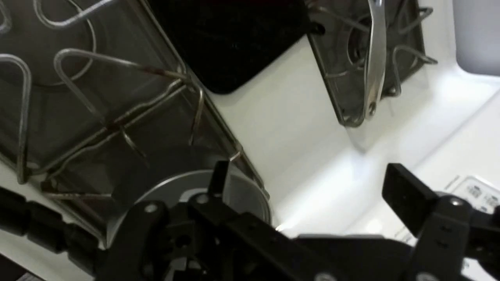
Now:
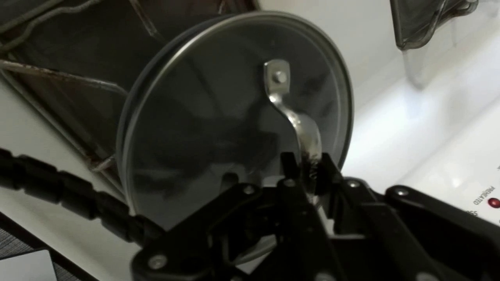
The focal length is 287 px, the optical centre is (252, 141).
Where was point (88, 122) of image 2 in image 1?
[103, 213]
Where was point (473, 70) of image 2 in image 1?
[407, 135]
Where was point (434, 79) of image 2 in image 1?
[376, 144]
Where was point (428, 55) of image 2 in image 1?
[369, 126]
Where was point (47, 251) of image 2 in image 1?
out of view
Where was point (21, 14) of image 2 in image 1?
[59, 156]
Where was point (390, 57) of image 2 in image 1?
[335, 132]
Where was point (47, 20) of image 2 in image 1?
[76, 156]
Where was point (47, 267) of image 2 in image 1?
out of view
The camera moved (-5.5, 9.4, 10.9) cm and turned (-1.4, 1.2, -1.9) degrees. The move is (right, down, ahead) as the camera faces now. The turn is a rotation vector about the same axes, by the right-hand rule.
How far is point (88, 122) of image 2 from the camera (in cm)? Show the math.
Same point in image 1: (103, 213)
Lens distortion: small
Without the rotation = (103, 213) rotated by (1.4, -1.2, 1.9) degrees = (94, 201)
Shift in y = 201 - 122 = 79 px
Pixels from centre = 201 - 141 = 60 px
Depth = (focal length * move down - pixels from centre * move ahead) / shift = (287 * 9.4 - 60 * 10.9) / 79 = (2697.8 - 654) / 79 = 2043.8 / 79 = 25.9 cm
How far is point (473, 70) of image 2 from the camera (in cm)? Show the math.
Same point in image 1: (407, 135)
Lens distortion: small
Without the rotation = (407, 135) rotated by (1.4, -1.2, 1.9) degrees = (400, 133)
Shift in x = 400 - 473 = -73 px
Pixels from centre = 400 - 252 = 148 px
Depth = (focal length * move right - pixels from centre * move ahead) / shift = (287 * (-5.5) - 148 * 10.9) / (-73) = (-1578.5 - 1613.2) / (-73) = -3191.7 / (-73) = 43.7 cm
